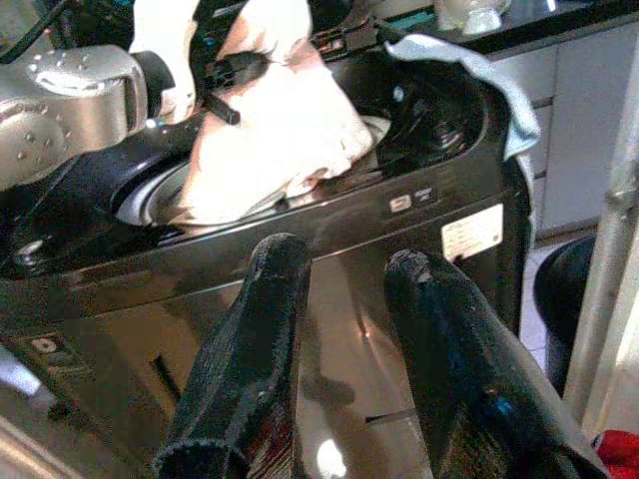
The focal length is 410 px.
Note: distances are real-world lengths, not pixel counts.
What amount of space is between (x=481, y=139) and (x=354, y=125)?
5.41 inches

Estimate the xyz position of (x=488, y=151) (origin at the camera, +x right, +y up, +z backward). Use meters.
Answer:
(0.156, 0.077, -0.371)

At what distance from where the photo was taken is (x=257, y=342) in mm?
64

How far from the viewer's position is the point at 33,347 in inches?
15.60

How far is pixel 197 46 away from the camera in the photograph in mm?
319

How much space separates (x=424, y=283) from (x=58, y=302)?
39.7cm

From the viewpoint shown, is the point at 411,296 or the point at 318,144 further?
the point at 318,144

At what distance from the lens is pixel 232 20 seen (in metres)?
0.326

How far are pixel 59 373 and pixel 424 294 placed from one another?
0.463 meters

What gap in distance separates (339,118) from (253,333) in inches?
15.73

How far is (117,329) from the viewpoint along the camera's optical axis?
0.391 m

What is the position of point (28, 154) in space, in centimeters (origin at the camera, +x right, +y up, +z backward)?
(-16.2, 4.5, -22.4)

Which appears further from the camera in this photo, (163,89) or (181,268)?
(181,268)

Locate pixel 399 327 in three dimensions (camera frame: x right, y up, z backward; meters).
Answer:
(0.018, -0.021, -0.090)

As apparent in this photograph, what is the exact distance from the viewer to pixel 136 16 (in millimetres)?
291

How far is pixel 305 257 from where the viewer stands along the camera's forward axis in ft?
0.310

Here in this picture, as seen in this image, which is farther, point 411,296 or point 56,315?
point 56,315

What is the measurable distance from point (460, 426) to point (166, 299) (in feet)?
1.184

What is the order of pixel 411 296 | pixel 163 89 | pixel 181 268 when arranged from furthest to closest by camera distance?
pixel 181 268
pixel 163 89
pixel 411 296

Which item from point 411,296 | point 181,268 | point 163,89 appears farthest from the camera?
point 181,268

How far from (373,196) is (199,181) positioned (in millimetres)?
170

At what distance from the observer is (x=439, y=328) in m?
0.069

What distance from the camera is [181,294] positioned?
379mm
